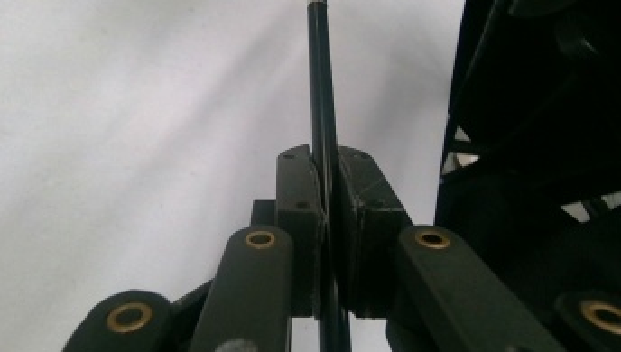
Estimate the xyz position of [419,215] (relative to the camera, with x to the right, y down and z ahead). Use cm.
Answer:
(6.6, 2.4, 24.3)

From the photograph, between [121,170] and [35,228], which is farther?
[121,170]

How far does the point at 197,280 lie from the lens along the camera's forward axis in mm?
140

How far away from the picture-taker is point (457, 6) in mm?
421

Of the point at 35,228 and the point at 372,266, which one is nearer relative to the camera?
the point at 372,266

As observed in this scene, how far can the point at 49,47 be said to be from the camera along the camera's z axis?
0.135 m

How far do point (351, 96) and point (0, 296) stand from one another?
0.198 metres

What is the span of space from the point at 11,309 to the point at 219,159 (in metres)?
0.089

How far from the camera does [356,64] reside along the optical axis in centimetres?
26.0

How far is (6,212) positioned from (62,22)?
0.251 feet

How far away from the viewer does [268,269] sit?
0.211 ft

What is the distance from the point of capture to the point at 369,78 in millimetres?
264

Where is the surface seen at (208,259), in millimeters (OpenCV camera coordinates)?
(-39, 32, 146)

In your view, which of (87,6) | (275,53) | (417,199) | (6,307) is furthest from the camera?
(417,199)

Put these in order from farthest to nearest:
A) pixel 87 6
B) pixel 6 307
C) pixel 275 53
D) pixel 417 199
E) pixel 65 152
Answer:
pixel 417 199 → pixel 275 53 → pixel 87 6 → pixel 65 152 → pixel 6 307

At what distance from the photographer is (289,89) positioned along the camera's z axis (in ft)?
0.691

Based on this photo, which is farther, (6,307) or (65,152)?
(65,152)

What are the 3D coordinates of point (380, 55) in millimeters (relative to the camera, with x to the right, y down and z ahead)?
(49, -87, 284)

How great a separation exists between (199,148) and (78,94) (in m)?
0.049

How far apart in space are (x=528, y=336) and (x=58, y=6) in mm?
177

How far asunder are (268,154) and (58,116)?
8.8 cm

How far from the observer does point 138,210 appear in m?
0.135

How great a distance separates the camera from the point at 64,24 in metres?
0.141
